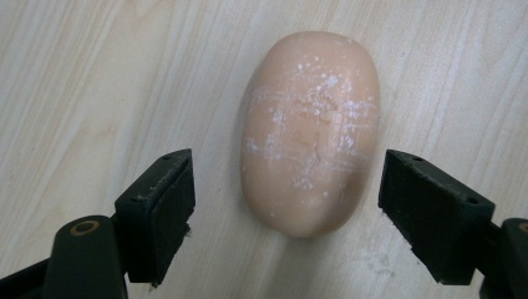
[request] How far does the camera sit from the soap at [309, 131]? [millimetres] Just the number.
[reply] 110
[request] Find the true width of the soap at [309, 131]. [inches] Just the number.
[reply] 2.2
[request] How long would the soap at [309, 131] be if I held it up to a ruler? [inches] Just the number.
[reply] 3.5
